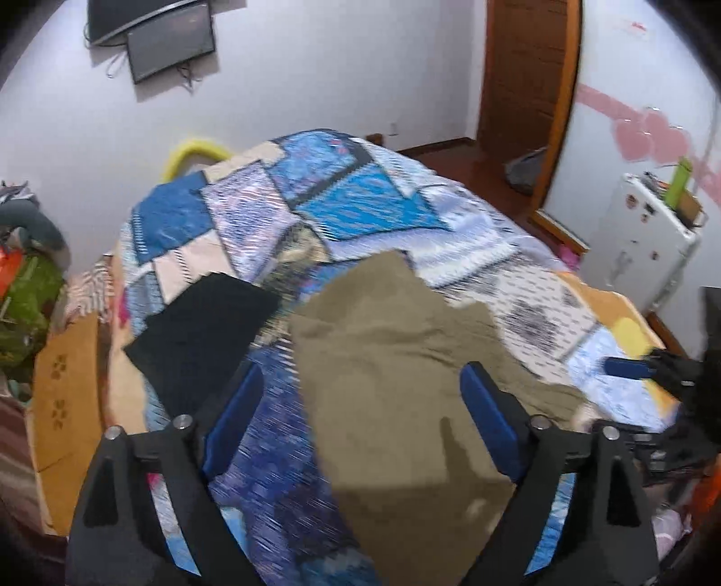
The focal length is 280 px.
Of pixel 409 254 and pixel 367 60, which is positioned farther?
pixel 367 60

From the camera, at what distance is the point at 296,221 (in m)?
0.483

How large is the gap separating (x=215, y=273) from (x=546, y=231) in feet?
5.091

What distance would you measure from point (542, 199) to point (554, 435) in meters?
1.562

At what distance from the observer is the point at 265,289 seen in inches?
16.35

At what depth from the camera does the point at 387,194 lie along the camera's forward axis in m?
0.577

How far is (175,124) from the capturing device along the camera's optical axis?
2.970 ft

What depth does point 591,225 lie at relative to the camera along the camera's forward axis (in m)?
1.002

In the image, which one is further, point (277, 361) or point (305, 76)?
point (305, 76)

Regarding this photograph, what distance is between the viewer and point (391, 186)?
1.903ft

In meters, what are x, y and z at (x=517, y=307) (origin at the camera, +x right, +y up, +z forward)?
(0.241, -0.025, 0.382)

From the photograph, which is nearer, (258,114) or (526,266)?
(526,266)

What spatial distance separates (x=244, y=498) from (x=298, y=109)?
1592mm

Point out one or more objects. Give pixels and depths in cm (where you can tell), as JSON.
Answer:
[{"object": "white cabinet", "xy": [639, 242]}, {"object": "patchwork bedspread", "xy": [280, 198], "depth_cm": 60.4}, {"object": "folded black garment", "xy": [203, 333], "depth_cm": 39.8}, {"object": "wooden door", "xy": [528, 71]}, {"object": "olive-khaki pants", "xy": [396, 374]}]

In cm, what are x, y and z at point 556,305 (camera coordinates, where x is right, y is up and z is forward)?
(31.3, -2.3, 36.6)

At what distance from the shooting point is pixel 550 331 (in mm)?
349

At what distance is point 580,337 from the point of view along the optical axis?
327 mm

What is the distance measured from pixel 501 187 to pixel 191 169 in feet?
6.148
